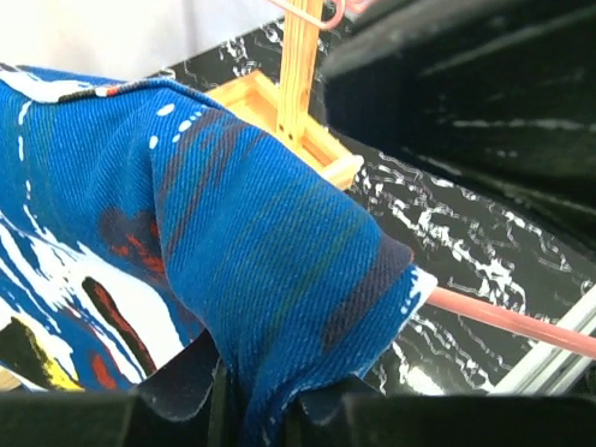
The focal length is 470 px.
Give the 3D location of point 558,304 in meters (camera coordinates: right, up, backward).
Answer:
(0.328, -0.103, -0.605)

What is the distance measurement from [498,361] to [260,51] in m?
0.643

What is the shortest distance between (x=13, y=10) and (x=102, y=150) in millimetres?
623

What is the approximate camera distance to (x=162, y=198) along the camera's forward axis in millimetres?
104

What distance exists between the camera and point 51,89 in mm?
116

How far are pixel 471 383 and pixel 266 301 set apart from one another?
516 millimetres

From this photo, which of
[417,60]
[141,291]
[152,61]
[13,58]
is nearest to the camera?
[417,60]

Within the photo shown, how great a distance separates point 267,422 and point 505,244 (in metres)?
0.638

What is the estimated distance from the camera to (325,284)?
0.090m

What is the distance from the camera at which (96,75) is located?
28.94 inches

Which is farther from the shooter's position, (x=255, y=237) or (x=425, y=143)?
(x=255, y=237)

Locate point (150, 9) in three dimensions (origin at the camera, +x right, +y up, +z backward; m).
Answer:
(-0.226, 0.329, -0.718)

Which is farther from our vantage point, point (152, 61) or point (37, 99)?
point (152, 61)

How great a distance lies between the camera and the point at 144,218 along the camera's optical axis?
0.112 meters

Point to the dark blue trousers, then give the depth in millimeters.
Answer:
(180, 220), 103 millimeters

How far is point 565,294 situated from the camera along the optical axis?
0.614 m

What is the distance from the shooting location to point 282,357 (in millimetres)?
84

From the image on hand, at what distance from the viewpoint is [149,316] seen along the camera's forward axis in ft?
0.471
